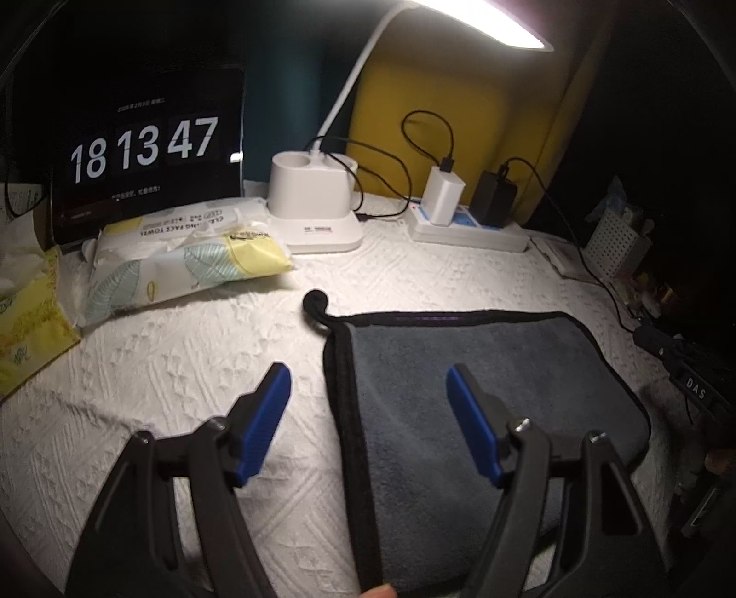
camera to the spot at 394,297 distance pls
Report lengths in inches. 9.7 inches
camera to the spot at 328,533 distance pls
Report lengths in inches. 4.2 inches
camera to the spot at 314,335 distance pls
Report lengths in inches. 7.9 inches
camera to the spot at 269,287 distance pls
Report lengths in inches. 8.7 inches
